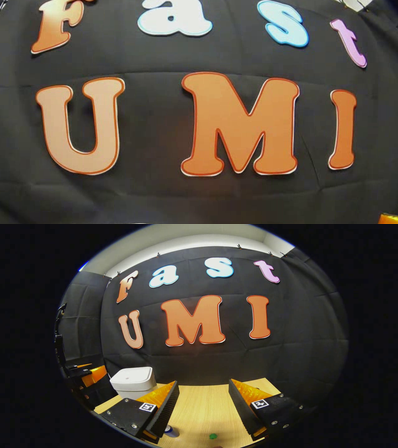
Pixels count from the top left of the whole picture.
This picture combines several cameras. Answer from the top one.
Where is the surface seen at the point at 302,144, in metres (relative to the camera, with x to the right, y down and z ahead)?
(0.352, 0.100, 0.637)

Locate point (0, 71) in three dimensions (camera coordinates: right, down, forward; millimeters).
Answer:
(-712, -224, 530)

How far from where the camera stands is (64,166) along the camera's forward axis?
0.532m

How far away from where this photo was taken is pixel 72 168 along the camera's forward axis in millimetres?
535

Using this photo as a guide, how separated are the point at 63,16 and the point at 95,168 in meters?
0.686

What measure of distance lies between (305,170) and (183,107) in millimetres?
470

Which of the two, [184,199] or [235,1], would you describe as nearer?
[184,199]

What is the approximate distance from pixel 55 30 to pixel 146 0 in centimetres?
36.7

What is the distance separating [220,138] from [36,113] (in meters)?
0.612

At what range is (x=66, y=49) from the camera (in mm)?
618

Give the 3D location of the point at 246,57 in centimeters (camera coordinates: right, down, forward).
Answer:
(16.0, -19.4, 64.6)

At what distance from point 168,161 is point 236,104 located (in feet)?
0.887

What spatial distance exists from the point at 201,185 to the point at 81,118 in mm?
435

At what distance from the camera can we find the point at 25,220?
0.461 m

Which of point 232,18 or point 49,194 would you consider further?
point 232,18

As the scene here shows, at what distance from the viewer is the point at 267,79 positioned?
64.2cm

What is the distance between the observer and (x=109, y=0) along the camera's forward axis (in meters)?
0.672

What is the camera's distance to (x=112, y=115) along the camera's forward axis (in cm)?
57.1

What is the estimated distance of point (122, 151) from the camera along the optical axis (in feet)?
1.871

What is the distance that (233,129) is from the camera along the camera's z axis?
0.600 meters

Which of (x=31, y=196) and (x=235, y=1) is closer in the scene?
(x=31, y=196)
